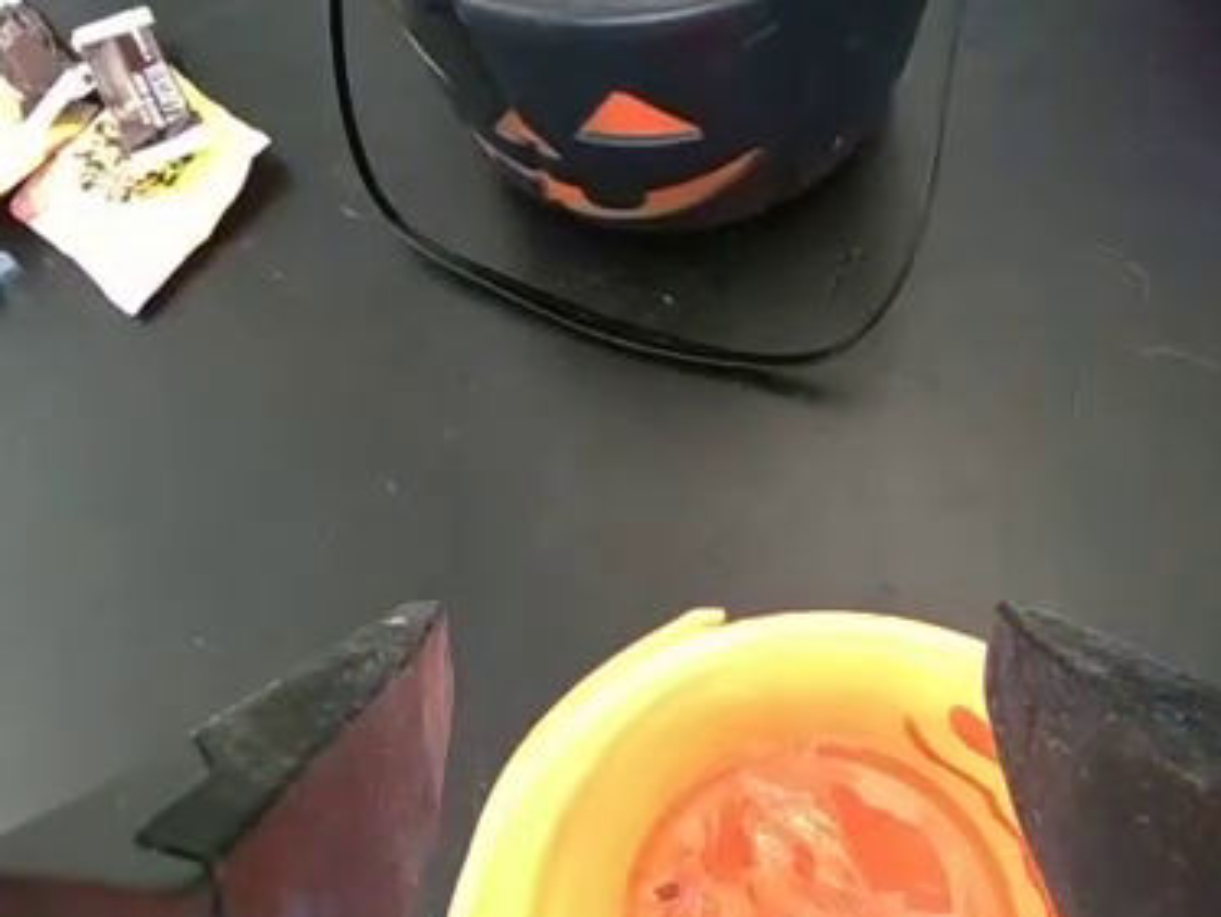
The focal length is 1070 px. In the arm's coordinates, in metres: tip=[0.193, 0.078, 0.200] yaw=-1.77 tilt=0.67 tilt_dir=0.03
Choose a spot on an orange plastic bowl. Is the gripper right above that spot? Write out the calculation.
Orange plastic bowl: at (716, 690)
Spot straight below the gripper: (783, 739)
Gap right in the image ~ -0.012 m
Gap up in the image ~ 0.007 m
Image right, in the arm's axes = (cos(yaw), sin(yaw)) = (cos(-1.77), sin(-1.77)) = (-0.198, -0.980)
Image up, in the arm's axes = (-sin(yaw), cos(yaw)) = (0.980, -0.198)
Move = gap right * image right + gap up * image up = -0.012 * (-0.198, -0.980) + 0.007 * (0.980, -0.198) = (0.009, 0.010) m
New position = tip + move = (0.193, 0.078) + (0.009, 0.010) = (0.202, 0.088) m
Distance to move = sqrt(0.009**2 + 0.010**2) = 0.013 m
Lined up (within 0.02 m)? 0.013 < 0.02, so yes
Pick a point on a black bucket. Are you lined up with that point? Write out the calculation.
Black bucket: at (674, 106)
Spot straight below the gripper: (783, 739)
Gap right in the image ~ -0.018 m
Gap up in the image ~ 0.144 m
Image right, in the arm's axes = (cos(yaw), sin(yaw)) = (cos(-1.77), sin(-1.77)) = (-0.198, -0.980)
Image up, in the arm's axes = (-sin(yaw), cos(yaw)) = (0.980, -0.198)
Move = gap right * image right + gap up * image up = -0.018 * (-0.198, -0.980) + 0.144 * (0.980, -0.198) = (0.145, -0.011) m
New position = tip + move = (0.193, 0.078) + (0.145, -0.011) = (0.338, 0.067) m
Distance to move = sqrt(0.145**2 + (-0.011)**2) = 0.145 m
Lined up (within 0.02 m)? 0.145 >= 0.02, so no
